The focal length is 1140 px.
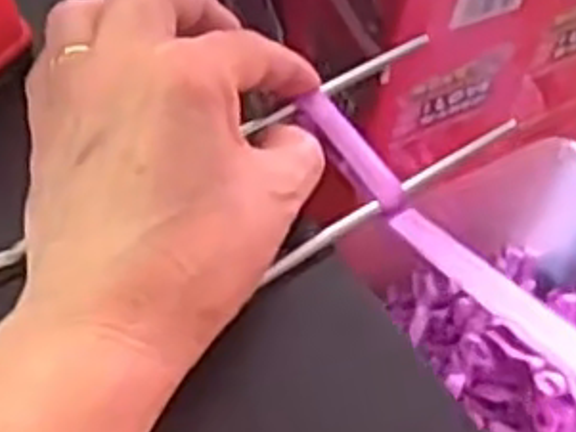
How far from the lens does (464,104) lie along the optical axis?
71.6cm

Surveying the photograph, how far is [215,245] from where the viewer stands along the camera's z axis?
12.39 inches

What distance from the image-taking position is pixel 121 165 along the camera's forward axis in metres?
0.318

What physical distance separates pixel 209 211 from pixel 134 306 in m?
0.035

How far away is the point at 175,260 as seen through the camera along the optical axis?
306 millimetres

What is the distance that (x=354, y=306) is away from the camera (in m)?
0.366

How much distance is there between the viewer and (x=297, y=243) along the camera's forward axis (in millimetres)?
370

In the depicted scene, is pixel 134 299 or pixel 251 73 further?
pixel 251 73

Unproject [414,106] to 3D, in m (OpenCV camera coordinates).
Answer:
(0.076, -0.066, 0.684)

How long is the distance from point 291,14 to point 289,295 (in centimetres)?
39.1

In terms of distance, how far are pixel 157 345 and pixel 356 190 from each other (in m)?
0.109

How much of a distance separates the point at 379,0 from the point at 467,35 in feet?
0.245

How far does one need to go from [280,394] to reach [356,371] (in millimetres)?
25

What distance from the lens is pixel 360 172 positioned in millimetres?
380

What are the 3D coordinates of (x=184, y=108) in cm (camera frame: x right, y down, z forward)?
(-2.9, -3.0, 31.8)

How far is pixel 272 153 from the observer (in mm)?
355

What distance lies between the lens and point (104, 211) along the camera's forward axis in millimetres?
314

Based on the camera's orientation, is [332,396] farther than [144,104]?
Yes

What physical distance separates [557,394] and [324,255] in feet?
1.440

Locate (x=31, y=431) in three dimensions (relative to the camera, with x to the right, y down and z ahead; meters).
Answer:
(-0.061, 0.051, 0.275)
